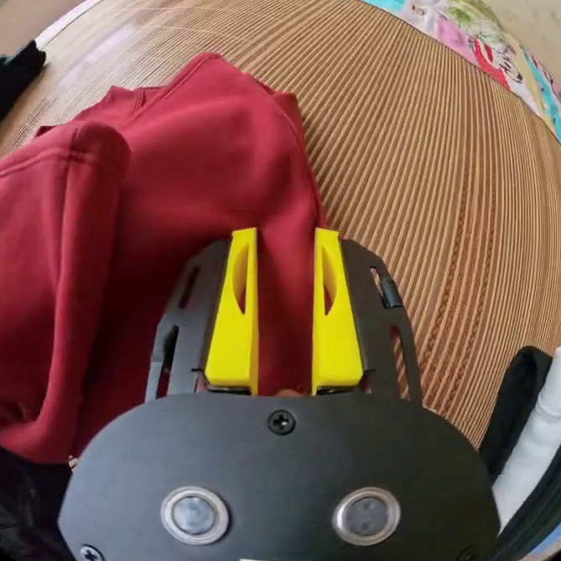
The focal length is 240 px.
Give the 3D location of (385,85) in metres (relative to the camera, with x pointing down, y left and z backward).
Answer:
(-0.240, -0.135, -0.214)

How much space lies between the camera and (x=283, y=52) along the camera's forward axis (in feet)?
0.690

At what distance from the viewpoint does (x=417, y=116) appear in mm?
212

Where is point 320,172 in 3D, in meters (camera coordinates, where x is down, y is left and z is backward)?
(-0.093, -0.035, -0.189)

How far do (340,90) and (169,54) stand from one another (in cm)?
24.0

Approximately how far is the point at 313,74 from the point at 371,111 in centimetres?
8.4

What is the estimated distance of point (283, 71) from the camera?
0.673 ft

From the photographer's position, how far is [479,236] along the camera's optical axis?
19.6 cm

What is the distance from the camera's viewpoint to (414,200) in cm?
19.5

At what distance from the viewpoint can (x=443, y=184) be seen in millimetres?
199

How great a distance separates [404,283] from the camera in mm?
182

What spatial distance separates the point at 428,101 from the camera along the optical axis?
0.716ft

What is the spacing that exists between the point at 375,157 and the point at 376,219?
2.66 inches

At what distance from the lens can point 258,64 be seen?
0.206 metres

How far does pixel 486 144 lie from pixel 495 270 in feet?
0.616

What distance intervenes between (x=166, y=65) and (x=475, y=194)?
41.6cm

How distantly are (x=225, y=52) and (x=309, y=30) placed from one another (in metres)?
0.139

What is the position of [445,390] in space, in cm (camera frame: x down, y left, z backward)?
(10.7, -14.9, -17.7)
